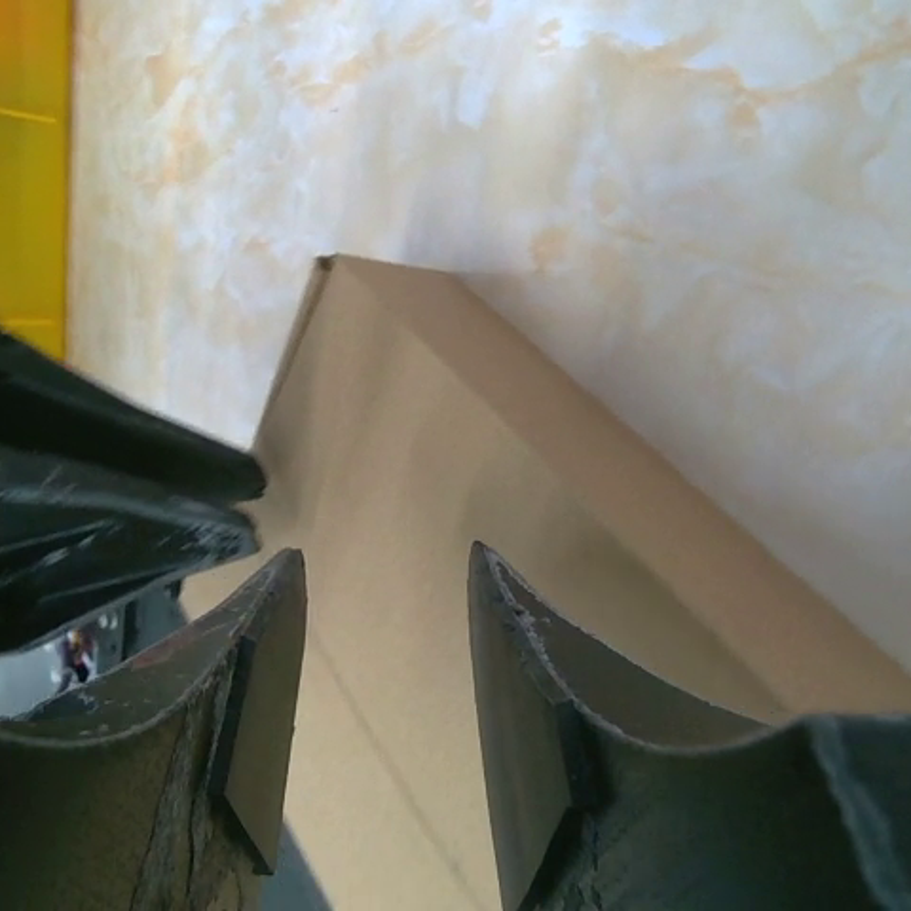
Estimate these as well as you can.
Compared with the fingertips, the long yellow plastic tray at pixel (x=16, y=42) sits off to the side by 22 centimeters left.
The forward distance from the fingertips along the gripper's axis to the long yellow plastic tray at pixel (x=16, y=42) is 37 centimeters.
